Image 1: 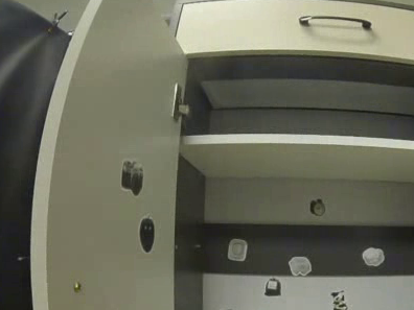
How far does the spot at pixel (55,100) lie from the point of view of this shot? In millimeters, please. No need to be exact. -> About 222 millimeters from the camera.
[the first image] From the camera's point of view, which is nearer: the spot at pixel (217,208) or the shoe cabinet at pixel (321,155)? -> Pretty sure it's the shoe cabinet at pixel (321,155).
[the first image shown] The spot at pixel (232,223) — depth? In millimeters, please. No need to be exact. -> It's roughly 686 millimeters from the lens.
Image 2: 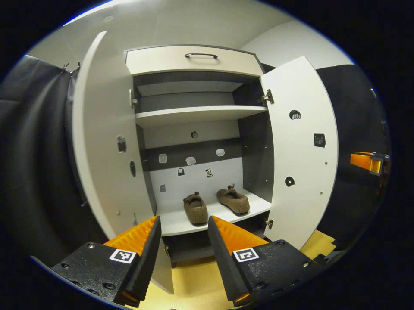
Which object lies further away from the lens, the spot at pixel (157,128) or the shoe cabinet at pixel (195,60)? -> Looks like the spot at pixel (157,128).
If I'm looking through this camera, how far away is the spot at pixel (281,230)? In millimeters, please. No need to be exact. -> That's 414 millimeters.
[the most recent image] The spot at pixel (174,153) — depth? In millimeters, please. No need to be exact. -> Estimated at 642 millimeters.
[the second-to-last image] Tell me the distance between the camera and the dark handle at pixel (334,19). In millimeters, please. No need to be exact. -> 467 millimeters or so.
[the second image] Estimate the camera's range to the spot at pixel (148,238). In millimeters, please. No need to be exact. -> Somewhere near 85 millimeters.
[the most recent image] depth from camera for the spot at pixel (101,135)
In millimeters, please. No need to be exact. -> Roughly 132 millimeters from the viewpoint.
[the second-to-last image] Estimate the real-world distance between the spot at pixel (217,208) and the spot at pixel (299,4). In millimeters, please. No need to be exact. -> Just about 486 millimeters.
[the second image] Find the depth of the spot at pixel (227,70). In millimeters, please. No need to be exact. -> Approximately 387 millimeters.
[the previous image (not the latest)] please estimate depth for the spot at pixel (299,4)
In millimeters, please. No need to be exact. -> 499 millimeters, roughly.
